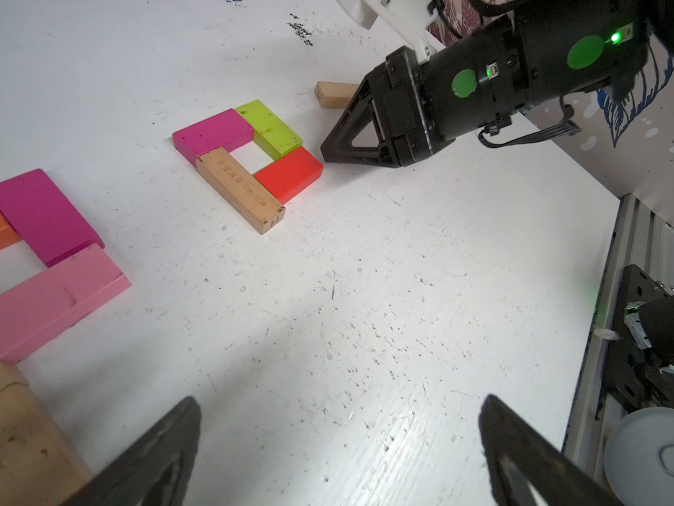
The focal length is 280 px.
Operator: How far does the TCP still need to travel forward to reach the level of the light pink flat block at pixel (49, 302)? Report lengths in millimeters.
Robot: 60 mm
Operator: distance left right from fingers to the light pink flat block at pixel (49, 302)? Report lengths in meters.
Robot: left: 0.153 m
